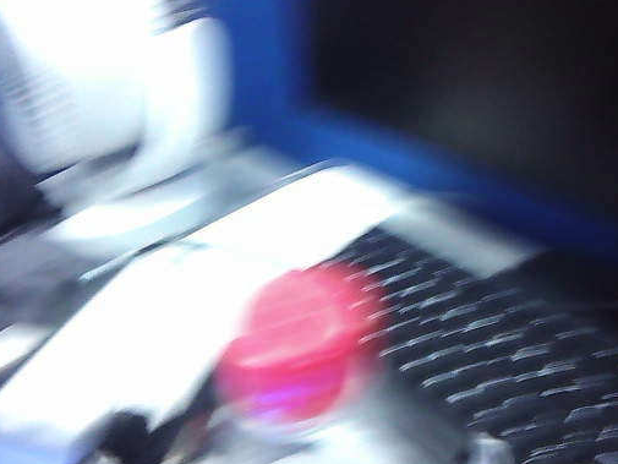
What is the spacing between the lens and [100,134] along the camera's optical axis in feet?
1.690

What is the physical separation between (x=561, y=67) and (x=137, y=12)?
35.9cm

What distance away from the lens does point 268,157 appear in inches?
29.05

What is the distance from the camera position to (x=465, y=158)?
35.1 centimetres

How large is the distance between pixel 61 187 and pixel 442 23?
45.2 cm

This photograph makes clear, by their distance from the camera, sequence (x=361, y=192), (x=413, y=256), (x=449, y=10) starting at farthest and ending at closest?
(x=361, y=192) > (x=413, y=256) > (x=449, y=10)

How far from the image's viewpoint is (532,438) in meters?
0.301

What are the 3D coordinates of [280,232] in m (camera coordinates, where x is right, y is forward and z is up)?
(-0.026, 0.527, 0.000)

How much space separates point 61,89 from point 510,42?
360mm

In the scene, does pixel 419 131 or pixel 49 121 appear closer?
pixel 419 131

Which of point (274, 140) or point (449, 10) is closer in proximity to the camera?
point (449, 10)

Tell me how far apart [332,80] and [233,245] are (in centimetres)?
18.4

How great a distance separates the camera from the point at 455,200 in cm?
53.6

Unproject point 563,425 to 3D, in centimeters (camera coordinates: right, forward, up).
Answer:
(14.4, 30.5, -10.9)

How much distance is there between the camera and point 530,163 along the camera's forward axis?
31.8cm

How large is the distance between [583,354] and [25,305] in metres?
0.395

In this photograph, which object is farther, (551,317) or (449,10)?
(551,317)

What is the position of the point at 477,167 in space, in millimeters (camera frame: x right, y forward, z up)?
(107, 348, 41)

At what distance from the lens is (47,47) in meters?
0.459

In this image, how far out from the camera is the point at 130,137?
21.01 inches

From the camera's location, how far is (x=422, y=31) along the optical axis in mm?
329

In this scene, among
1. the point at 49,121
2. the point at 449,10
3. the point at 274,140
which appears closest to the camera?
the point at 449,10

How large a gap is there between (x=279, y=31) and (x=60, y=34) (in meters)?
0.234
